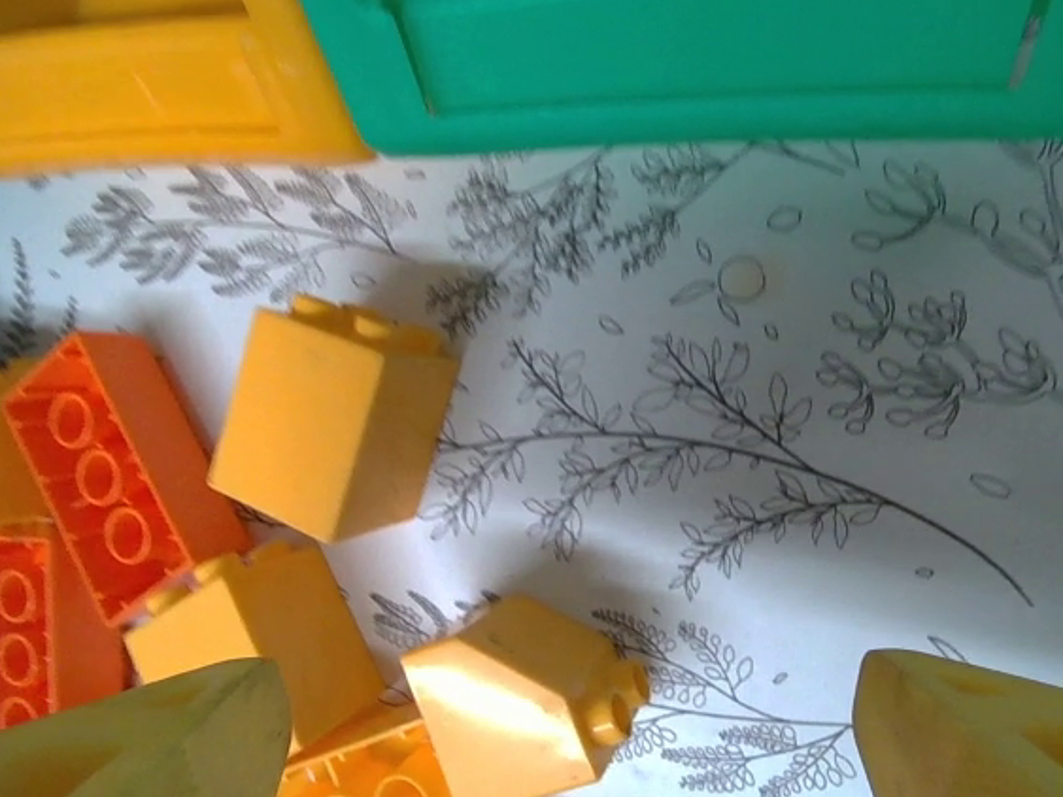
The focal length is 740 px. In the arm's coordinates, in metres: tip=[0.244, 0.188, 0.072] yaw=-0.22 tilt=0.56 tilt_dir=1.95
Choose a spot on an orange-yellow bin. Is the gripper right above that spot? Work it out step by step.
Orange-yellow bin: at (93, 59)
Where the gripper would land: (669, 585)
Offset right in the picture ≈ -0.100 m
Offset up in the picture ≈ 0.105 m
Picture right, in the arm's axes = (cos(yaw), sin(yaw)) = (cos(-0.22), sin(-0.22)) = (0.976, -0.218)
Picture up, in the arm's axes = (-sin(yaw), cos(yaw)) = (0.218, 0.976)
Move = offset right × picture right + offset up × picture up = -0.100 × (0.976, -0.218) + 0.105 × (0.218, 0.976) = (-0.075, 0.124) m
Goal = tip + move = (0.244, 0.188) + (-0.075, 0.124) = (0.169, 0.312) m
Distance to move = √((-0.075)² + 0.124²) = 0.145 m
Lined up (within 0.02 m)? 0.145 ≥ 0.02, so no
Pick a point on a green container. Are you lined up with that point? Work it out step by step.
Green container: at (457, 53)
Where the gripper would land: (669, 585)
Offset right in the picture ≈ -0.023 m
Offset up in the picture ≈ 0.093 m
Picture right, in the arm's axes = (cos(yaw), sin(yaw)) = (cos(-0.22), sin(-0.22)) = (0.976, -0.218)
Picture up, in the arm's axes = (-sin(yaw), cos(yaw)) = (0.218, 0.976)
Move = offset right × picture right + offset up × picture up = -0.023 × (0.976, -0.218) + 0.093 × (0.218, 0.976) = (-0.002, 0.096) m
Goal = tip + move = (0.244, 0.188) + (-0.002, 0.096) = (0.242, 0.284) m
Distance to move = √((-0.002)² + 0.096²) = 0.096 m
Lined up (within 0.02 m)? 0.096 ≥ 0.02, so no
